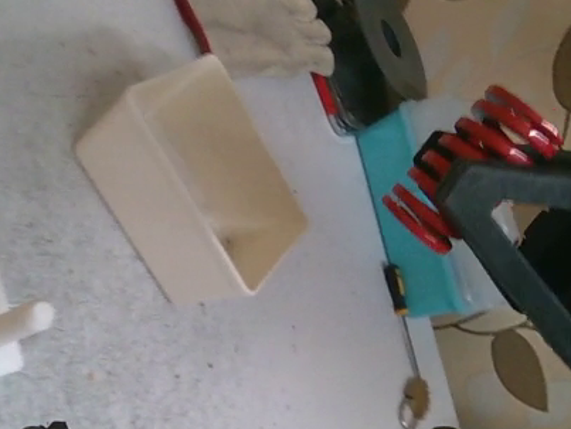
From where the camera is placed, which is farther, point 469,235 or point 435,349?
point 435,349

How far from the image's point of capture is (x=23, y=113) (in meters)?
0.336

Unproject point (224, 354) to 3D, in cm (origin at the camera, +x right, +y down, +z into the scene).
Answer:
(-4.6, 10.6, 40.9)

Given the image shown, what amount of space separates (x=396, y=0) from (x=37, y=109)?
694 millimetres

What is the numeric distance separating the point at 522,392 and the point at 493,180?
674 mm

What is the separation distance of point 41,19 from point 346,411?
0.417 m

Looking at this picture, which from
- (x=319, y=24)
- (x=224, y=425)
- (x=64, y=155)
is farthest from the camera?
(x=319, y=24)

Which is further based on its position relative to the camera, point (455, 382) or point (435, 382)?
point (455, 382)

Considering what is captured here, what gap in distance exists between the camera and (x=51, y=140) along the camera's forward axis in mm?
346

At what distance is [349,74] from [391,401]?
40.7cm

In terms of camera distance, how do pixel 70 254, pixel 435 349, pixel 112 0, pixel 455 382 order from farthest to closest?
pixel 455 382, pixel 435 349, pixel 112 0, pixel 70 254

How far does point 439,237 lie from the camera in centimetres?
18.6

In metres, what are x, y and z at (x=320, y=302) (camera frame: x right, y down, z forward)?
(0.034, 0.087, 0.544)

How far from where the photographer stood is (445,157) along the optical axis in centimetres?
19.1

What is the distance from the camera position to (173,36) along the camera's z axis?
1.619 ft

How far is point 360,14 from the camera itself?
709 mm

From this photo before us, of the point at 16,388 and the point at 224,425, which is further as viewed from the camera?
the point at 224,425

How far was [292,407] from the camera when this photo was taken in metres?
0.453

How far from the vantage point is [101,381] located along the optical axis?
31.5 cm

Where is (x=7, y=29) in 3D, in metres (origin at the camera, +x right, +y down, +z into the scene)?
(-0.177, -0.118, 0.349)

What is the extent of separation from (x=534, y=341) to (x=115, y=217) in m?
0.607

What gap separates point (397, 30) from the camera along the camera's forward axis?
2.679 feet

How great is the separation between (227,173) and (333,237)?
0.213 metres
